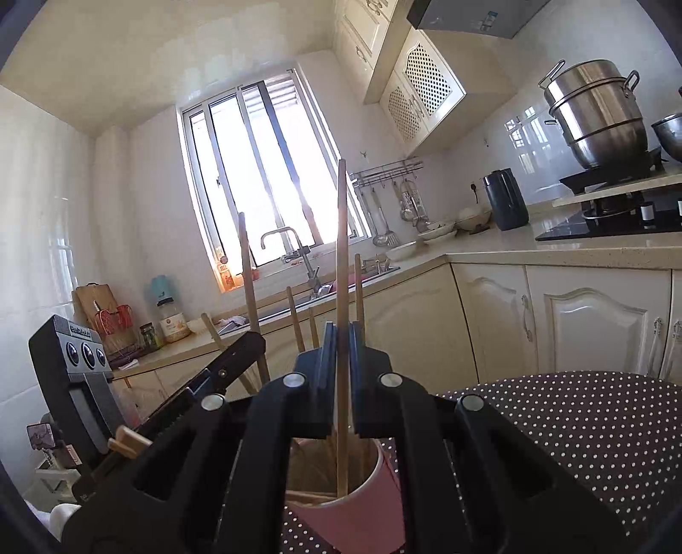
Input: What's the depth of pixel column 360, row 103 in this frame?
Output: ~1.489 meters.
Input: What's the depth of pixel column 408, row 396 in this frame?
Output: ~0.065 meters.
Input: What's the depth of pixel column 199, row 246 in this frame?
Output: ~1.388 meters.
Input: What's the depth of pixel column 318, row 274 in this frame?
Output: ~1.390 meters.
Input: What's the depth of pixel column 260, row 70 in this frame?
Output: ~1.462 meters.
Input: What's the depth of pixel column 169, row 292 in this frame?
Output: ~1.303 meters.
